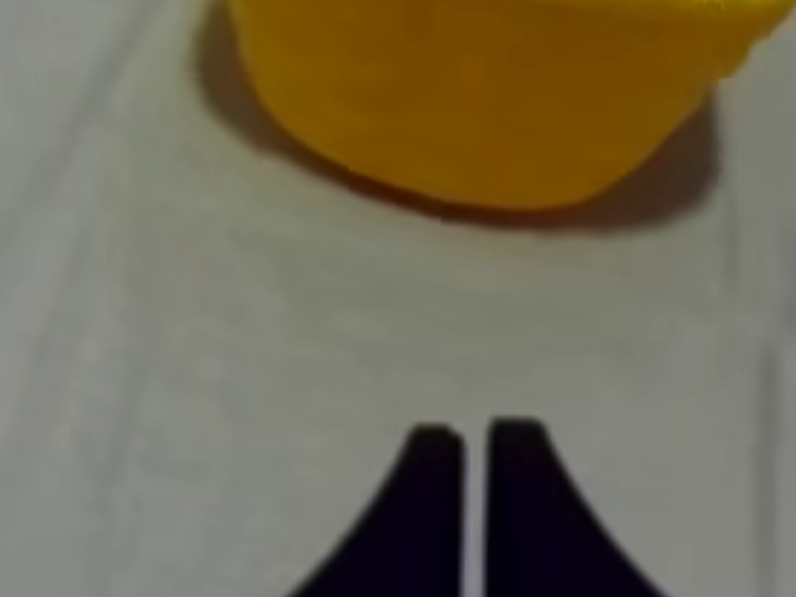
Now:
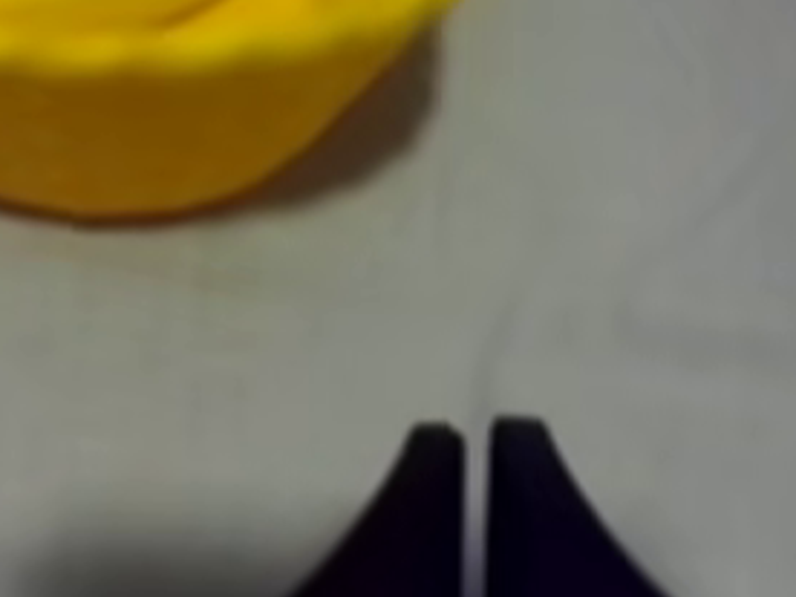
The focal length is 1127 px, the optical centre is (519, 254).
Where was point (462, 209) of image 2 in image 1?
[749, 248]
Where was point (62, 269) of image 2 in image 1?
[417, 243]
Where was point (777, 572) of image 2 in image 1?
out of view
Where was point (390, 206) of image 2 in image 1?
[692, 237]
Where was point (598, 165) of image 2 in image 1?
out of view
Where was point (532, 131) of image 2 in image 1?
out of view
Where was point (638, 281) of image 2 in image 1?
out of view
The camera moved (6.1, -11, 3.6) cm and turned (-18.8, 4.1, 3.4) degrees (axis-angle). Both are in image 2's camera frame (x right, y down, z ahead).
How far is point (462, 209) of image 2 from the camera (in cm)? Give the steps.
Same point in image 1: (749, 248)
Lens distortion: small
Corrected for the turn = (749, 248) rotated by (18.8, -4.1, -3.4) degrees = (664, -146)
Parallax in y = -146 - 209 = -355 px
Pixels from centre = -146 - 254 = -400 px
Depth = (focal length * move down - pixels from centre * move ahead) / parallax = (1127 * (-11) - (-400) * 3.6) / (-355) = (-12397 - (-1440)) / (-355) = -10957 / (-355) = 30.9 cm
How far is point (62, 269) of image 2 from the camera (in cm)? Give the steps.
Same point in image 1: (417, 243)
Lens distortion: too large to triangulate
Estimated depth ≈ 27.0 cm
